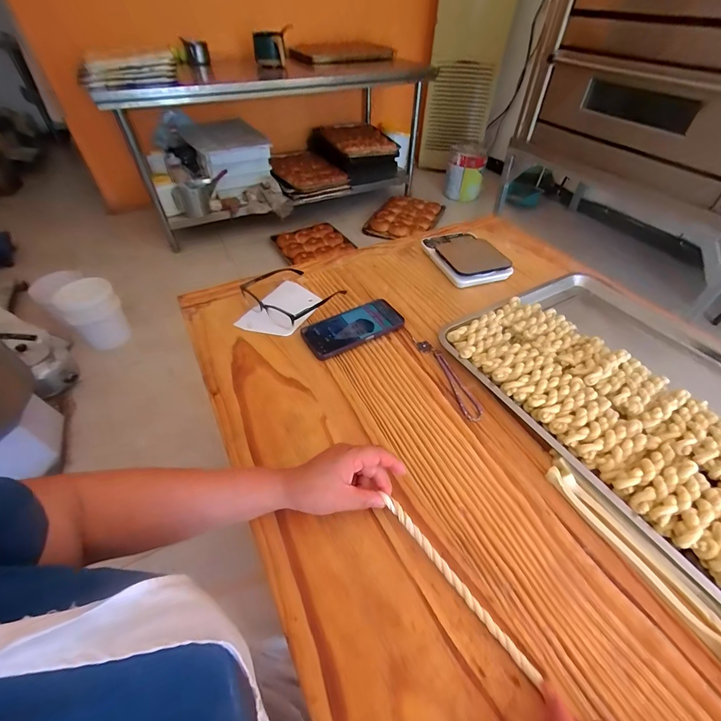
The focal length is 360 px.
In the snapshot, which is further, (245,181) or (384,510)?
(245,181)

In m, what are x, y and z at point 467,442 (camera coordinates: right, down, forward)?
(0.135, 0.104, 0.452)

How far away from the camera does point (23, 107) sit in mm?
1868

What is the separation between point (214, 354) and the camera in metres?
0.55

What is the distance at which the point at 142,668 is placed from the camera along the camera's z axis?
0.689ft

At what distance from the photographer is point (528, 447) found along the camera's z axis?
1.462 ft

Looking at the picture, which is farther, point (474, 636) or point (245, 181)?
point (245, 181)

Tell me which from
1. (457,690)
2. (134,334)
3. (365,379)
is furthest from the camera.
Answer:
(134,334)

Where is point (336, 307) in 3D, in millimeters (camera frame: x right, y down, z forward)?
(-44, -96, 644)

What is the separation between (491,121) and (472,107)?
15.1 centimetres

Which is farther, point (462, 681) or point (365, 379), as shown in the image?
point (365, 379)

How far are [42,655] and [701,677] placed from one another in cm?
47.9

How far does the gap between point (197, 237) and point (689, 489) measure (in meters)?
2.37

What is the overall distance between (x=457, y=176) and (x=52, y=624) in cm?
253.6

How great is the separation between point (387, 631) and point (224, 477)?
20.9cm

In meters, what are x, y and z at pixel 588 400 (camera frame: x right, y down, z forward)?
(0.293, 0.052, 0.459)

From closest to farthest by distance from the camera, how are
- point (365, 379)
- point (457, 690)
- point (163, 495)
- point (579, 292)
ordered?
point (457, 690)
point (163, 495)
point (365, 379)
point (579, 292)

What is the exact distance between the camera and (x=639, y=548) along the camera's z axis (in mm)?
366

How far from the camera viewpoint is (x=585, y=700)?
0.956 ft

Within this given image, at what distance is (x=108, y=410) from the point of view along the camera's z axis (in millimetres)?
1425

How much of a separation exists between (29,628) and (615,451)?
51.6cm

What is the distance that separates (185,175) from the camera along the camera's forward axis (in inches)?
93.16

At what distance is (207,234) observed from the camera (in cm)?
215.5
